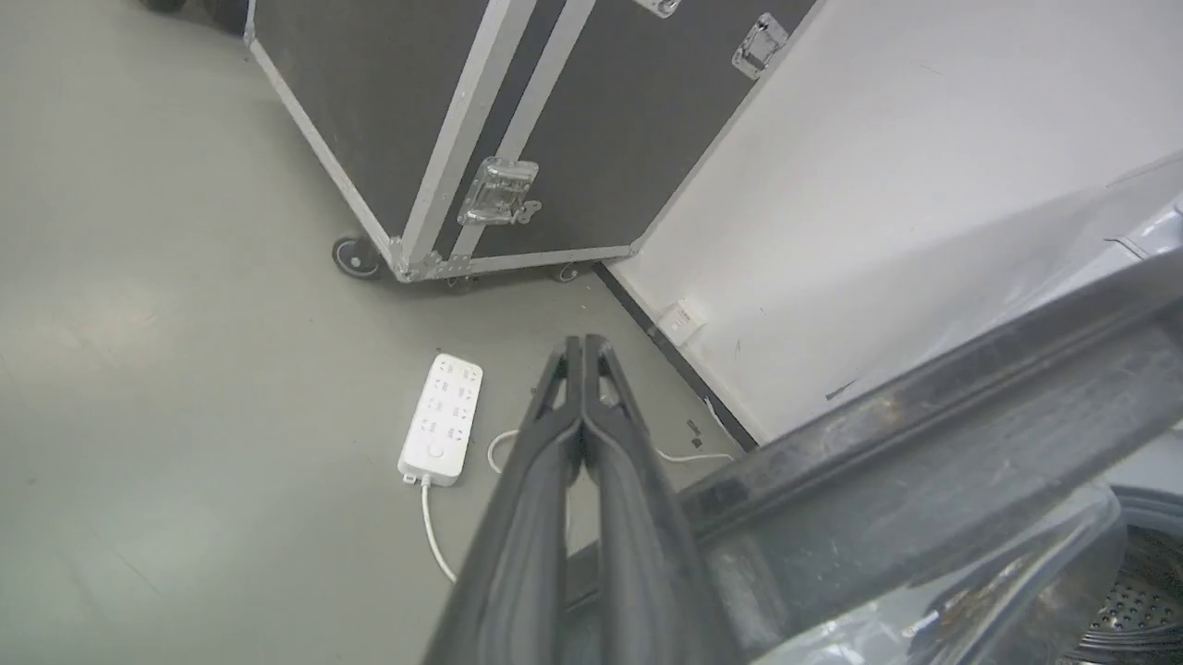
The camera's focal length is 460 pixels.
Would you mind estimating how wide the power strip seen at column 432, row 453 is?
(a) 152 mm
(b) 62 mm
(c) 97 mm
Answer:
c
